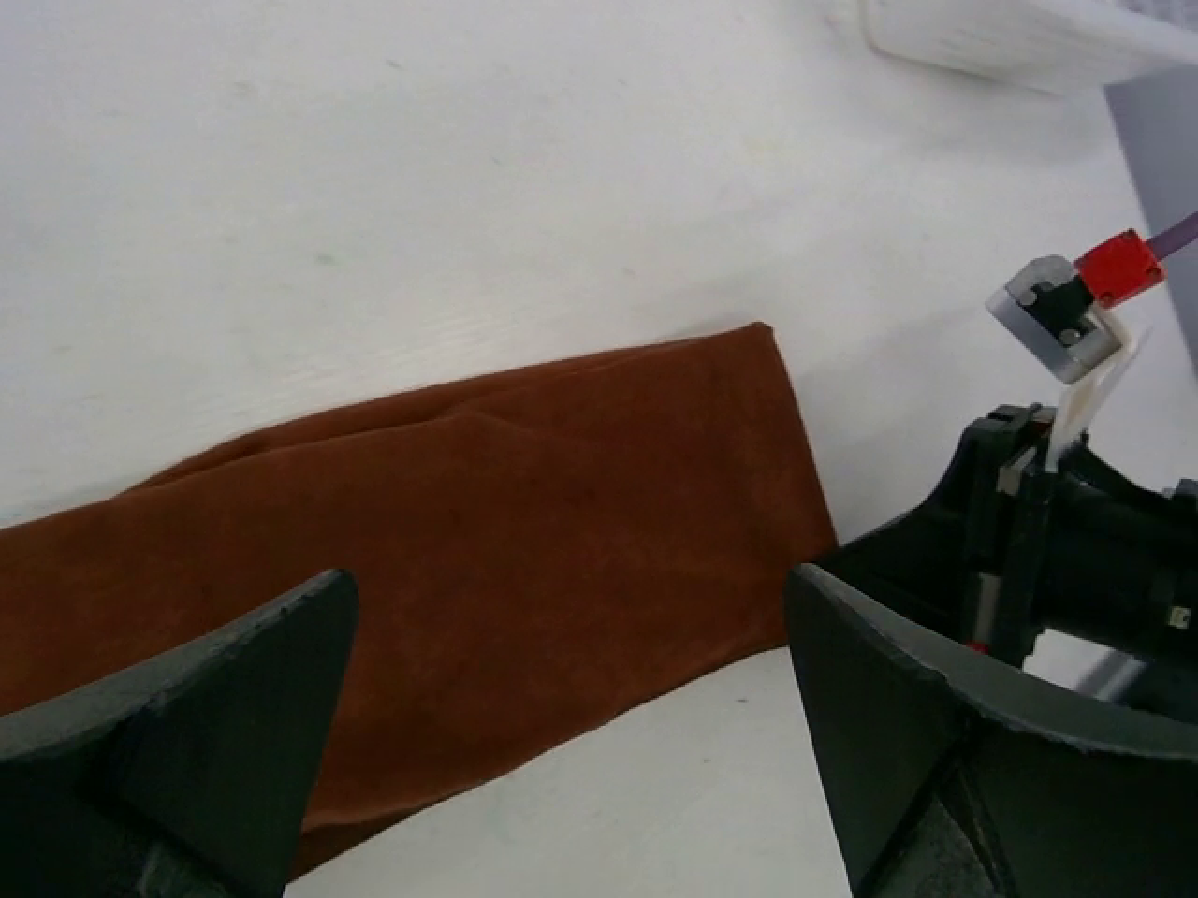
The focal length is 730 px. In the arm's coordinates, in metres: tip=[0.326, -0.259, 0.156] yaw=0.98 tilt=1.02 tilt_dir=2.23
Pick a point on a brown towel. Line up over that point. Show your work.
Brown towel: at (571, 537)
Going straight down, the gripper lands at: (412, 555)
Error right in the image ~ 0.065 m
Error up in the image ~ 0.007 m
Image right, in the arm's axes = (cos(yaw), sin(yaw)) = (cos(0.98), sin(0.98)) = (0.557, 0.830)
Image up, in the arm's axes = (-sin(yaw), cos(yaw)) = (-0.830, 0.557)
Move = error right * image right + error up * image up = 0.065 * (0.557, 0.830) + 0.007 * (-0.830, 0.557) = (0.030, 0.058) m
New position = tip + move = (0.326, -0.259) + (0.030, 0.058) = (0.356, -0.201) m
Distance to move = sqrt(0.030**2 + 0.058**2) = 0.065 m
Lined up to begin with (within 0.02 m)? 0.065 >= 0.02, so no
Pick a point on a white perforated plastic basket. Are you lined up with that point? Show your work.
White perforated plastic basket: at (1051, 45)
Going straight down, the gripper lands at: (412, 555)
Error right in the image ~ 0.329 m
Error up in the image ~ 0.278 m
Image right, in the arm's axes = (cos(yaw), sin(yaw)) = (cos(0.98), sin(0.98)) = (0.557, 0.830)
Image up, in the arm's axes = (-sin(yaw), cos(yaw)) = (-0.830, 0.557)
Move = error right * image right + error up * image up = 0.329 * (0.557, 0.830) + 0.278 * (-0.830, 0.557) = (-0.047, 0.428) m
New position = tip + move = (0.326, -0.259) + (-0.047, 0.428) = (0.279, 0.169) m
Distance to move = sqrt((-0.047)**2 + 0.428**2) = 0.431 m
Lined up (within 0.02 m)? 0.431 >= 0.02, so no
